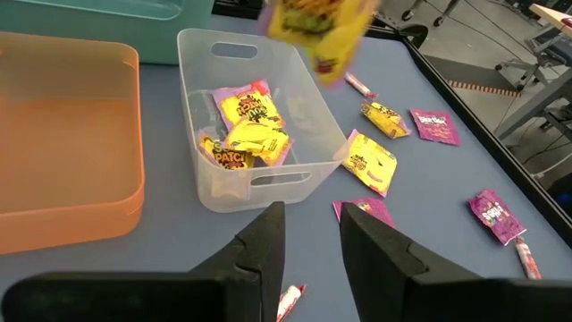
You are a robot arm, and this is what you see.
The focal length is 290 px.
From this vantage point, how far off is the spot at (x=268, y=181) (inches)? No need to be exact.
11 in from the camera.
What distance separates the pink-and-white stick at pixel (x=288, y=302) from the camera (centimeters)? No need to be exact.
I'd estimate 24 cm.
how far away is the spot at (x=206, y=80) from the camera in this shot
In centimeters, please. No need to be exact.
That's 37 cm.
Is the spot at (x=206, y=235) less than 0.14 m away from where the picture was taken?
No
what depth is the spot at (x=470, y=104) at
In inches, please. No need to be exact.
I'd estimate 102 in.
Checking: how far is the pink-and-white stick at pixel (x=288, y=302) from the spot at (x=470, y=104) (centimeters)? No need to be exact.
About 293 cm.
